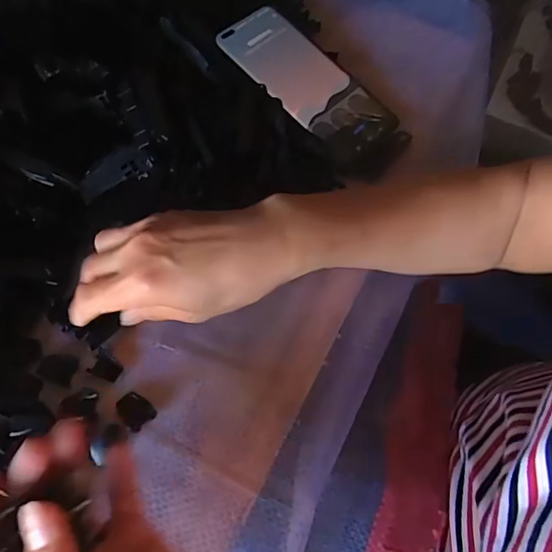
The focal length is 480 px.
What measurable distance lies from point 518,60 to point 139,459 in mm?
930

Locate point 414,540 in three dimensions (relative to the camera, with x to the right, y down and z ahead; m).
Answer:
(0.094, 0.183, 0.341)

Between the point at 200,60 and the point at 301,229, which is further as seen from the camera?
the point at 200,60

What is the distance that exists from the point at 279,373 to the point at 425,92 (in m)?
0.296

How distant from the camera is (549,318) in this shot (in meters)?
0.587

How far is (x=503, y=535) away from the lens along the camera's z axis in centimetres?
24.6

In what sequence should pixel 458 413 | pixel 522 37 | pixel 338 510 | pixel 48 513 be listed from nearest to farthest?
pixel 48 513 → pixel 338 510 → pixel 458 413 → pixel 522 37

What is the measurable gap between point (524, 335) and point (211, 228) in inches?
18.50

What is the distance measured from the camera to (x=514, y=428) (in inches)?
13.26

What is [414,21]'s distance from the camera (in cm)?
48.9

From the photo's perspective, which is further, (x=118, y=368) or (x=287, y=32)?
(x=287, y=32)

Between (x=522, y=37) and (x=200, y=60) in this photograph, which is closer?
(x=200, y=60)

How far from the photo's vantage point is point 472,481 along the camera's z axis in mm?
331

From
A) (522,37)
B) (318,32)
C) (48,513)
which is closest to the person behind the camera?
(48,513)

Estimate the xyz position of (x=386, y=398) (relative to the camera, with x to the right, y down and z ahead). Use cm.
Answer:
(9.4, 10.7, 42.7)

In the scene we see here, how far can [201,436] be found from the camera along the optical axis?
0.291m

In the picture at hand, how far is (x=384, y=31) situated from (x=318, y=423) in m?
0.379

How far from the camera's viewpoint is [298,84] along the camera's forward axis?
0.406 meters

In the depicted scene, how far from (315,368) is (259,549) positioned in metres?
0.111

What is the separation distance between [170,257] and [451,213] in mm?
178

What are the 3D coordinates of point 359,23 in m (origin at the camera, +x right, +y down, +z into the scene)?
(0.080, -0.249, 0.483)

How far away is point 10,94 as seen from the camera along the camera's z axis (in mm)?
273

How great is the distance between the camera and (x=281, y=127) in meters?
0.372
